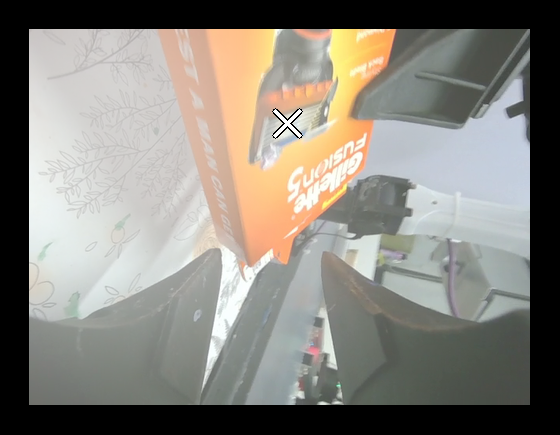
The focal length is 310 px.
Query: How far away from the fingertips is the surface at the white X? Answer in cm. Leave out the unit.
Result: 6
